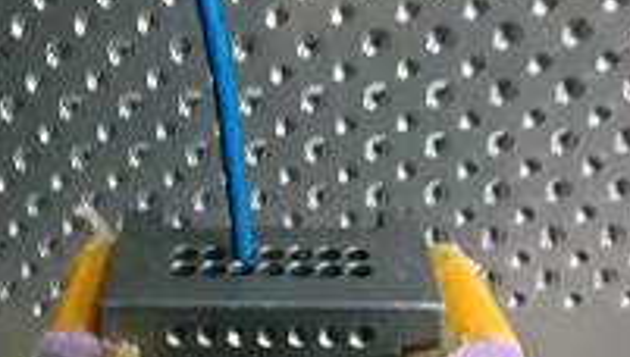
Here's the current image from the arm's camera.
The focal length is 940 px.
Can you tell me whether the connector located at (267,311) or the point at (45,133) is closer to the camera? The connector located at (267,311)
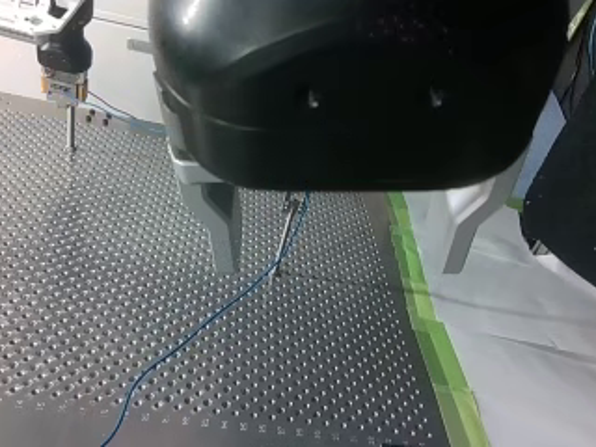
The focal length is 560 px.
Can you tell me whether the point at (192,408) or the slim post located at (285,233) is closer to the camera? The point at (192,408)
